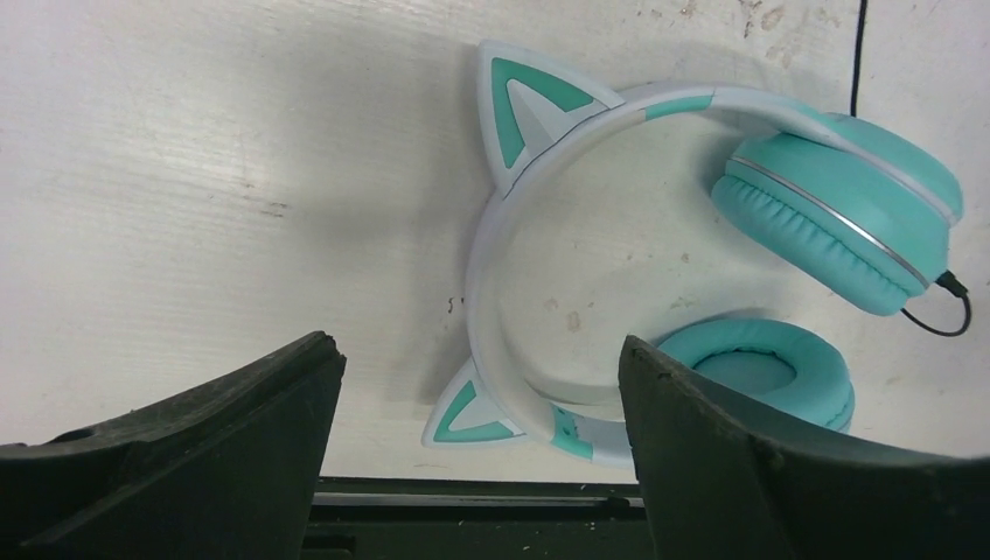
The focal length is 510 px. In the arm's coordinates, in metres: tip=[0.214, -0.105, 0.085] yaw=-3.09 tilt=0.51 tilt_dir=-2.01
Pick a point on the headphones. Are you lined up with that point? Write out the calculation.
Headphones: at (830, 189)
Spot straight below the gripper: (437, 251)
Gap right in the picture ≈ 0.129 m
Gap up in the picture ≈ 0.035 m
Picture right, in the arm's axes = (cos(yaw), sin(yaw)) = (cos(-3.09), sin(-3.09)) = (-0.999, -0.052)
Picture up, in the arm's axes = (-sin(yaw), cos(yaw)) = (0.052, -0.999)
Move = gap right * picture right + gap up * picture up = 0.129 * (-0.999, -0.052) + 0.035 * (0.052, -0.999) = (-0.127, -0.042) m
Target = tip + move = (0.214, -0.105) + (-0.127, -0.042) = (0.087, -0.147) m
Length of the move = sqrt((-0.127)^2 + (-0.042)^2) = 0.134 m
Lined up (within 0.02 m)? 0.134 >= 0.02, so no
